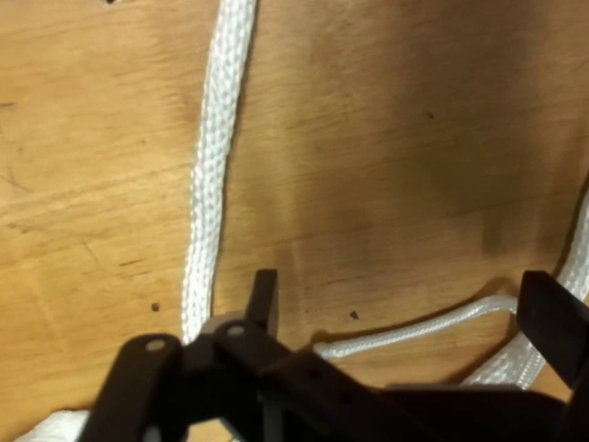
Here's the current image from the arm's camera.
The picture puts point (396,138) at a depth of 18.3cm.
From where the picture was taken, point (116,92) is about 18.5cm away.
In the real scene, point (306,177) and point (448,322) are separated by 9.4cm, point to point.
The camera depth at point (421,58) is 17.3cm.
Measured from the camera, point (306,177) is 19.1cm away.
